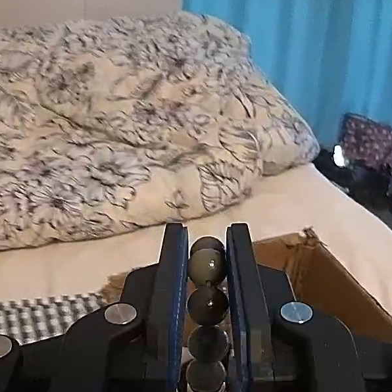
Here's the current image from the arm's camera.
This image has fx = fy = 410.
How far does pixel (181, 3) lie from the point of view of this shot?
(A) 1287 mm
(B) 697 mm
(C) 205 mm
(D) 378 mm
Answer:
A
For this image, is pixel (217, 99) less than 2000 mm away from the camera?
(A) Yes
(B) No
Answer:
A
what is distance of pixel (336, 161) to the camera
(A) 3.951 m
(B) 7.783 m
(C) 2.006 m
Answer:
C
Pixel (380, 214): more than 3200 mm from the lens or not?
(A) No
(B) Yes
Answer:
A
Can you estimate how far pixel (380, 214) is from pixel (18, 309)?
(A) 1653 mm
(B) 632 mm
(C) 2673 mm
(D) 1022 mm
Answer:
A
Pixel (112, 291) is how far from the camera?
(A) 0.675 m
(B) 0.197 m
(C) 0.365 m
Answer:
C
